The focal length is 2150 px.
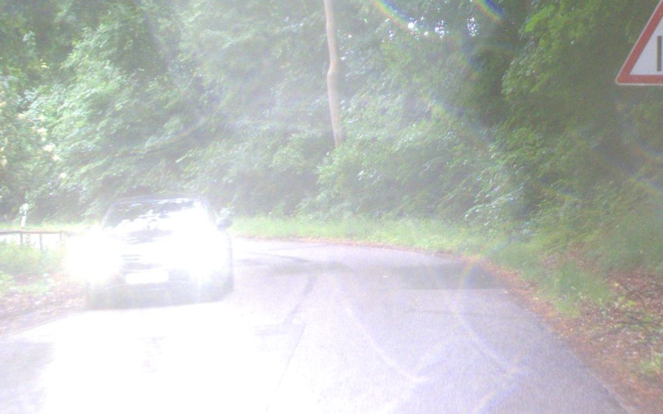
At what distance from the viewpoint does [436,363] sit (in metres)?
17.4

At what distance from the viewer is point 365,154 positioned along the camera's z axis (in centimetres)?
6608

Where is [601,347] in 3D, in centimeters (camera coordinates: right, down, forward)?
(238, 123, 1885)

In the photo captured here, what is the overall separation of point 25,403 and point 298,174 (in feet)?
199

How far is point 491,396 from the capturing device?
49.4ft

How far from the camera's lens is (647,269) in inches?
1207

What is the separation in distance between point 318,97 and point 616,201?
102ft

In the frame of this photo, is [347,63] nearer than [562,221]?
No

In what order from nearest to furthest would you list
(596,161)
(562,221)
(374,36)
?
(596,161), (562,221), (374,36)

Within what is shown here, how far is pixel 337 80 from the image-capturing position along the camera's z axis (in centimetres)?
7132

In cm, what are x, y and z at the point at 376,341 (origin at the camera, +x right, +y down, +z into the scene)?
(41, 121, 1941)

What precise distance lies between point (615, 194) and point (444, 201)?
16.9 metres

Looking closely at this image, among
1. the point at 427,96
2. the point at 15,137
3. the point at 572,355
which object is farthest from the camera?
the point at 427,96

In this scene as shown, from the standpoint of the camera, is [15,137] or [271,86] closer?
[15,137]

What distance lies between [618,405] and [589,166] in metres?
34.6

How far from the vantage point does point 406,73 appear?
68349 millimetres

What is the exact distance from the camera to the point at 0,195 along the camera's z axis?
3729 centimetres

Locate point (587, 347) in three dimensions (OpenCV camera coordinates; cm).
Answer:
(227, 124, 1903)

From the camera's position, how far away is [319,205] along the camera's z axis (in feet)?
234

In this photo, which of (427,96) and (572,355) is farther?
(427,96)

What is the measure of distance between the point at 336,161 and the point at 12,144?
35.6m

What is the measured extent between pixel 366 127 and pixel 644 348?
49757 millimetres

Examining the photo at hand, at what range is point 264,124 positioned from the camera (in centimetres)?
7823
